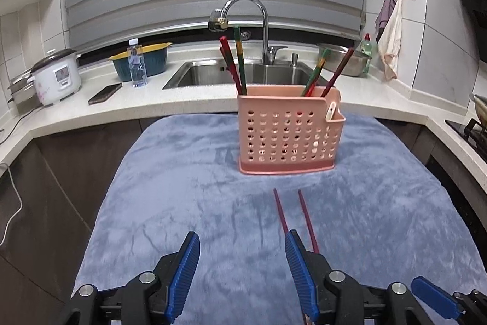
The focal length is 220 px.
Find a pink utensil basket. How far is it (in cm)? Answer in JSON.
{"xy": [285, 131], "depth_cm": 33.8}
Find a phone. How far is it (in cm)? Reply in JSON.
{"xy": [108, 91], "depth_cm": 63.5}
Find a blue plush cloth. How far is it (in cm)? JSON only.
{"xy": [387, 223], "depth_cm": 28.8}
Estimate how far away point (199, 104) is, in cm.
54.7
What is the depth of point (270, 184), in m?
0.369
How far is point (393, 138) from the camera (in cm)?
50.2
